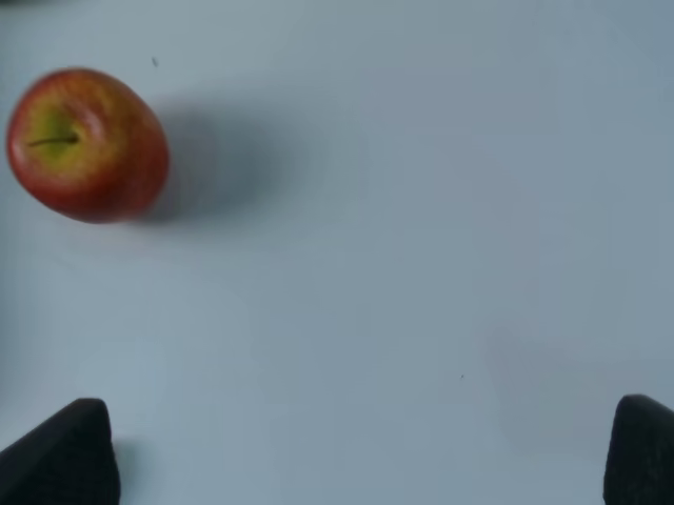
Find the distance between pixel (508,481) and the camera. 36.9 cm.
Let me know the depth of the red apple at (87,144). 32.2 cm.
Looking at this photo, what's the depth of pixel (289,358)? 38.6 cm.
depth from camera for pixel (271,431) 37.8 cm.
the depth at pixel (217,359)? 38.7 cm.
How much distance separates the camera from pixel (215,165)? 40.7 cm.
Need depth of pixel (561,65) from the camera. 41.2 cm.
